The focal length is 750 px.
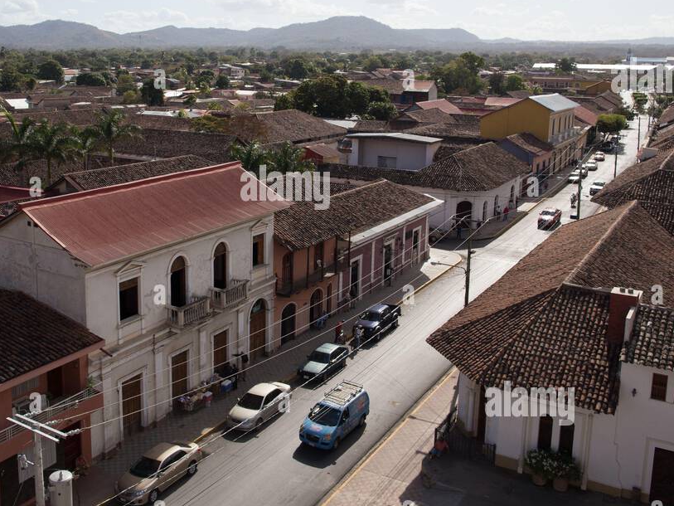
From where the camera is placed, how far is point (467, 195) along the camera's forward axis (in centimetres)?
5486

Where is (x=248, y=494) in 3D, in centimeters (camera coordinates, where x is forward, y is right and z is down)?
(2228, -263, 712)

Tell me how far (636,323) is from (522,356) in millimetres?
3375

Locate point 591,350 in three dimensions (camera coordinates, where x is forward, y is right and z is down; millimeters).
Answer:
(23282, 7622, 2913)

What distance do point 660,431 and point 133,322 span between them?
16031 millimetres

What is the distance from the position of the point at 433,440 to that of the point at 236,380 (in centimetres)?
818

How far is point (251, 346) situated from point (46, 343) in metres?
11.3

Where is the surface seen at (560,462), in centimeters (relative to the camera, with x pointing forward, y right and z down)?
(2295, 659, 617)

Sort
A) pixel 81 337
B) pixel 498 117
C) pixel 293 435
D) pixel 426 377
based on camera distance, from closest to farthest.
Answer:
pixel 81 337
pixel 293 435
pixel 426 377
pixel 498 117

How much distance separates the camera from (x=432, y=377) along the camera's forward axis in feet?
103

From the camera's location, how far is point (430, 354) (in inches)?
1317

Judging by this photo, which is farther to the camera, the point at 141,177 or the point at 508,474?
the point at 141,177

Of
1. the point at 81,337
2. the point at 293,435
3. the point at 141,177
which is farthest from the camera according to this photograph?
the point at 141,177

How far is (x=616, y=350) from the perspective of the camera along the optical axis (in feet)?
76.0

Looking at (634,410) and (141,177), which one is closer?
(634,410)

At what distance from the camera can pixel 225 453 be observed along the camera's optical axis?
2460 cm

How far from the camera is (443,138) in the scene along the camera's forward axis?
69893mm

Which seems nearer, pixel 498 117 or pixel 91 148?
pixel 91 148

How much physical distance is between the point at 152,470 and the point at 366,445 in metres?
7.51

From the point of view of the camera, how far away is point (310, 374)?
2967 cm

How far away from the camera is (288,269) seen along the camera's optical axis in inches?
1287

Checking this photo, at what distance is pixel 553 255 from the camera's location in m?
33.2

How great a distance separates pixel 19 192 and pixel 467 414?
111ft
